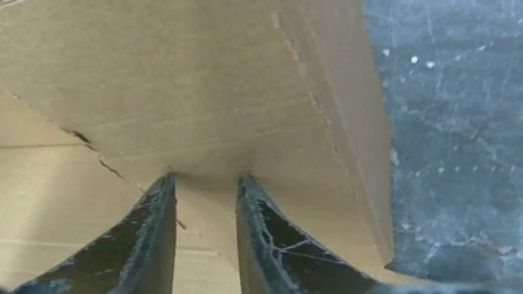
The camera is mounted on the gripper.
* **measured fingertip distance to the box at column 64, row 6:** 0.07 meters
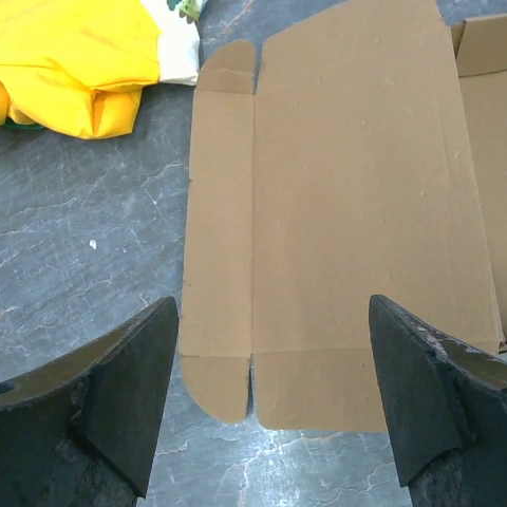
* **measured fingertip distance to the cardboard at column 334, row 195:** 0.18 meters
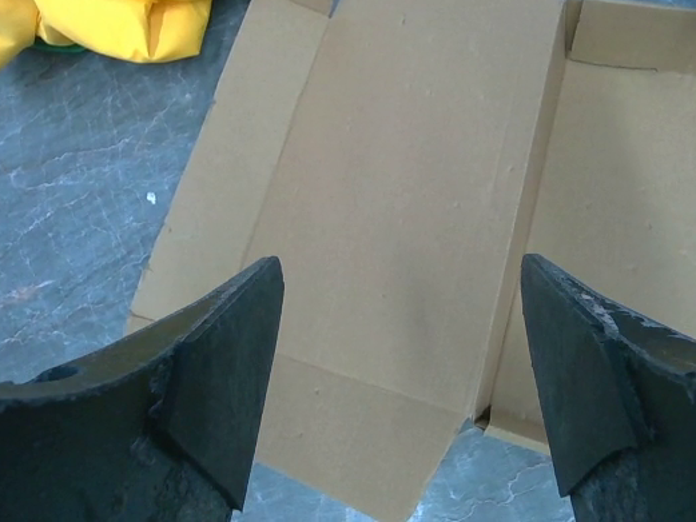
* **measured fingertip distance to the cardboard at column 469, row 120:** 0.18 meters
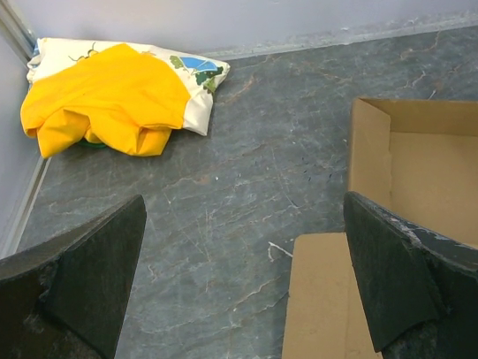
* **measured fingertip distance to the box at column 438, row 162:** 0.39 meters
